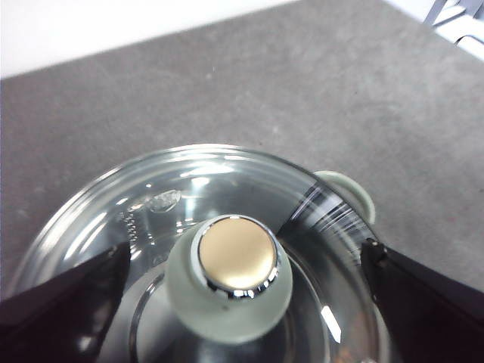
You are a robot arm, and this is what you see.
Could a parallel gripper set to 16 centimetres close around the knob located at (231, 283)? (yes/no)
Yes
